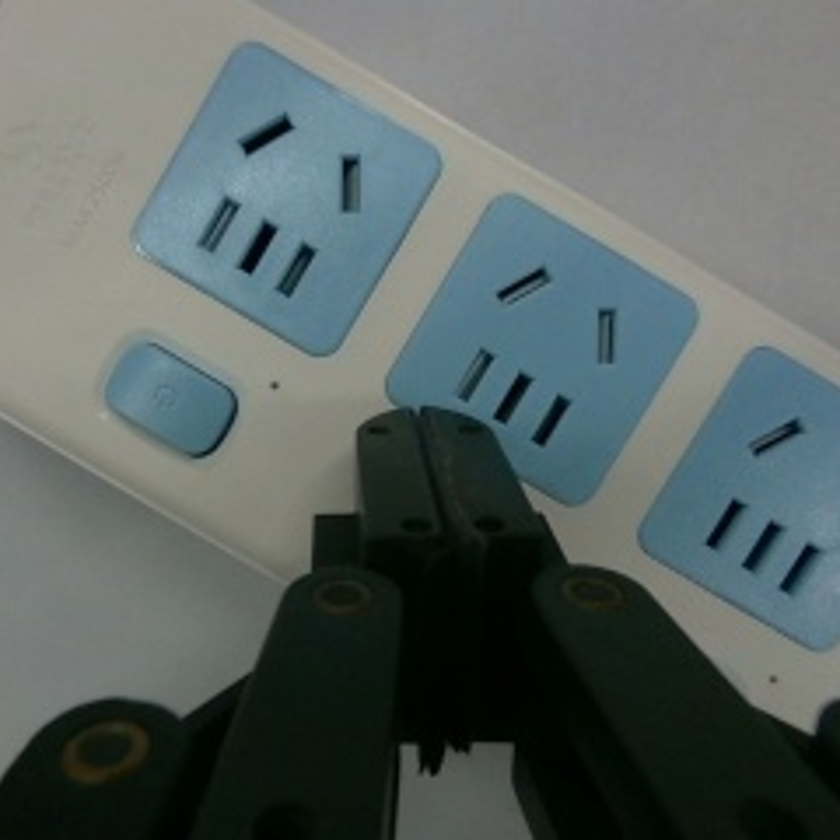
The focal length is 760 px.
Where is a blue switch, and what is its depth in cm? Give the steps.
Pixel: (173, 400)
Opposite edges: (118, 367), (224, 434)
Apparent span = √((224 - 118)² + (434 - 367)²) = 125 px
Real span ≈ 1.8 cm
Depth = focal length · real span / apparent span = 760 · 1.8 / 125 = 10.9 cm
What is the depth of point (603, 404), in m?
0.12
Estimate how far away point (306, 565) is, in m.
0.12
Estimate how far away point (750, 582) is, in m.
0.12
